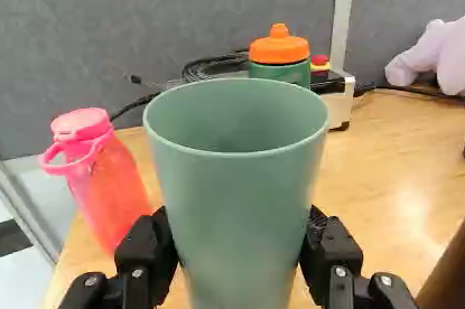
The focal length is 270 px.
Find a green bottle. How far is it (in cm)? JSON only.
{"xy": [277, 55], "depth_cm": 28.9}
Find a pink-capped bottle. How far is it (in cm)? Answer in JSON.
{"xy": [100, 171], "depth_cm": 25.1}
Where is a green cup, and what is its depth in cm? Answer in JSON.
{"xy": [236, 143], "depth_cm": 15.7}
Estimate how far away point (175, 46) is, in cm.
58.9
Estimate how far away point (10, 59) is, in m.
0.531
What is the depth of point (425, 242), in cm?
30.4
